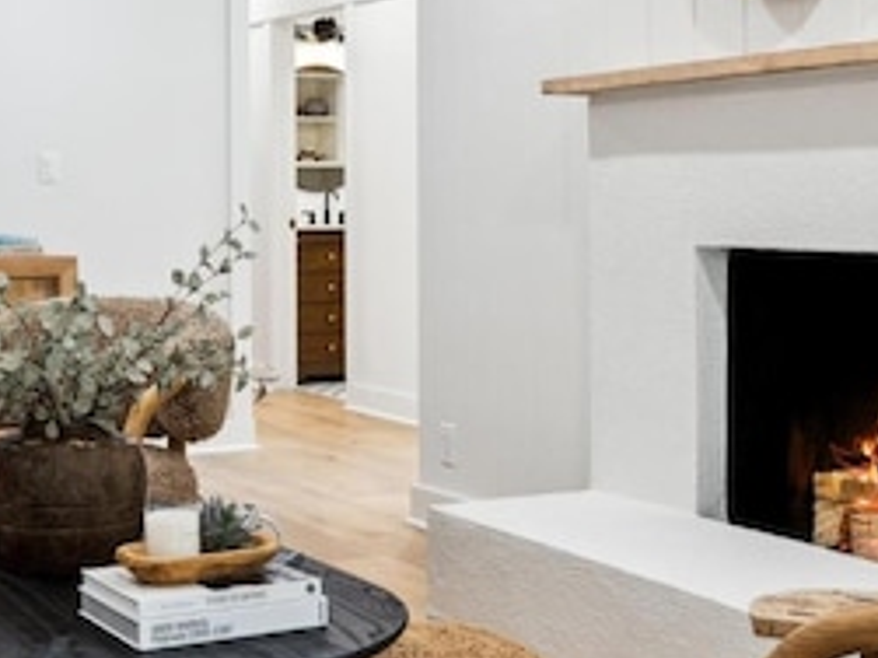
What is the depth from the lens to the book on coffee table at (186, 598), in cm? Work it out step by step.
Opposite edges: (80, 592), (322, 590)
Actual size across the view ≈ 35.4 cm
Size in pixels = √((322 − 80)² + (592 − 590)²) = 242 px
Focal length ≈ 1540 px
Depth = focal length × actual size ÷ size in pixels = 1540 × 35.4 ÷ 242 = 225.3 cm
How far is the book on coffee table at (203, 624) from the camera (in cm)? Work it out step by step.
Opposite edges: (81, 618), (328, 618)
Actual size across the view ≈ 35.7 cm
Size in pixels = 328 − 81 = 247 px
Depth = focal length × actual size ÷ size in pixels = 1540 × 35.7 ÷ 247 = 222.6 cm
